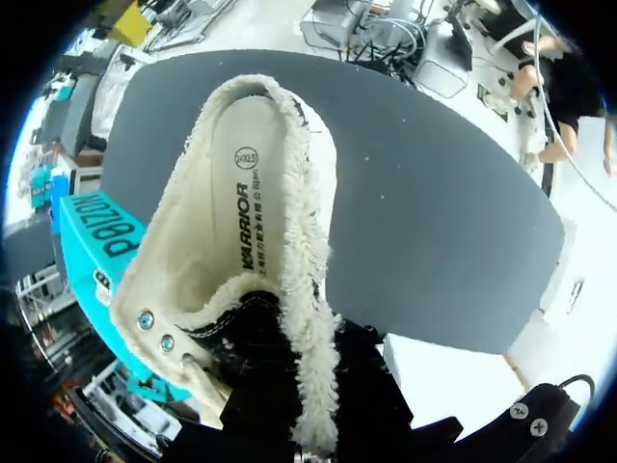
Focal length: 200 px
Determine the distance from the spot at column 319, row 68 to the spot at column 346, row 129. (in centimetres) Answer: 10.6 cm
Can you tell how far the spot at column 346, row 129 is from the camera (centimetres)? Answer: 23.2 cm
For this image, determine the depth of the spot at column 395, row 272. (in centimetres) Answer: 26.6 cm
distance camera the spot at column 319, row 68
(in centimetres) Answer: 21.4 cm
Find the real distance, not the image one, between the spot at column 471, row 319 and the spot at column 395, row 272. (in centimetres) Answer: 20.1 cm
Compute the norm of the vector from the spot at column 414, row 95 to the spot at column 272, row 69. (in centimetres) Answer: 20.6 cm
